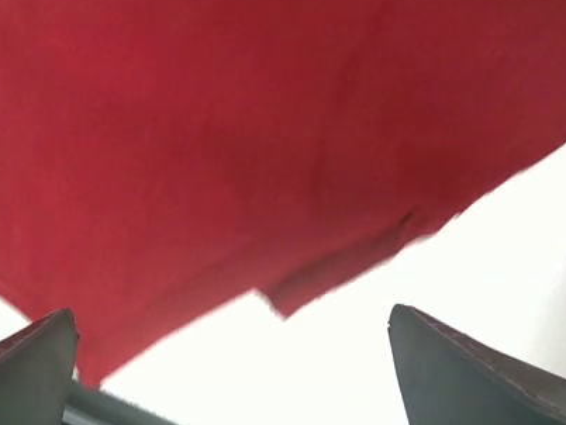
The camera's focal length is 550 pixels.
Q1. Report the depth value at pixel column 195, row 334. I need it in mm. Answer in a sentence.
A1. The distance between the lens and pixel column 195, row 334 is 295 mm.

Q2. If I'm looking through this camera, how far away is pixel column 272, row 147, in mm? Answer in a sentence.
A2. The camera is separated from pixel column 272, row 147 by 274 mm.

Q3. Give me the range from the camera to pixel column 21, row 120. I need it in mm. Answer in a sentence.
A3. Pixel column 21, row 120 has a depth from the camera of 290 mm.

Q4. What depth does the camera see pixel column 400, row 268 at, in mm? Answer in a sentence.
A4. The distance from the camera to pixel column 400, row 268 comes out to 279 mm.

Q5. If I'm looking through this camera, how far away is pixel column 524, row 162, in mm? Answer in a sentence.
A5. The camera sees pixel column 524, row 162 at a depth of 263 mm.

